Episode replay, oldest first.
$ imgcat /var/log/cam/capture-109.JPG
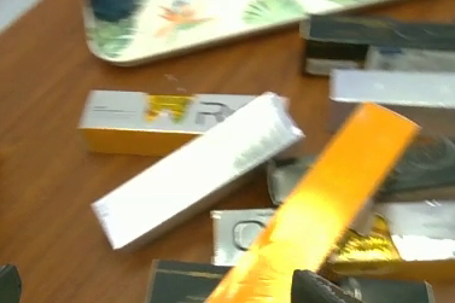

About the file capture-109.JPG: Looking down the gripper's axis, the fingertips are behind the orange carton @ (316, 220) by 10.1 centimetres.
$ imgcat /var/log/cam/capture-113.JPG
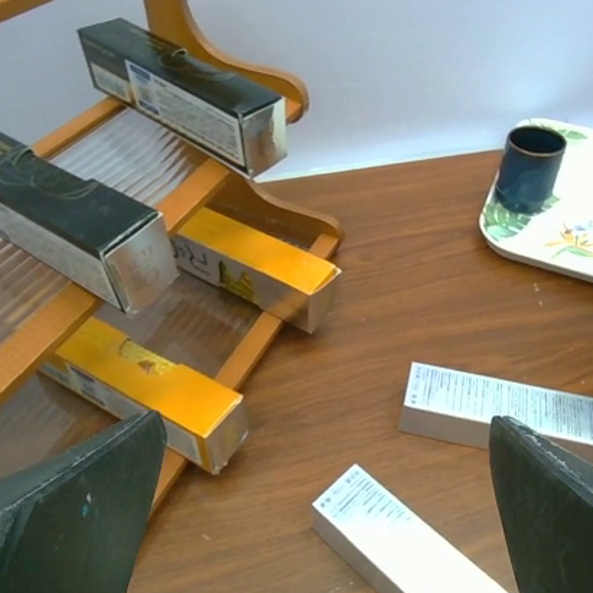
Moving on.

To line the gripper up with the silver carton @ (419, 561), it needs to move 4.8 centimetres to the right.
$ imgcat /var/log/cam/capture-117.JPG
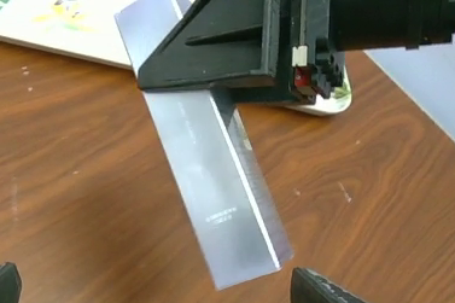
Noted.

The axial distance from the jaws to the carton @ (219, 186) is 9.4 centimetres.
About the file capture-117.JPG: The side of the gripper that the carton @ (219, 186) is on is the right.
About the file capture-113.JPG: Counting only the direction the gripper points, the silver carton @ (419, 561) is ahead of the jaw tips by 4.6 centimetres.
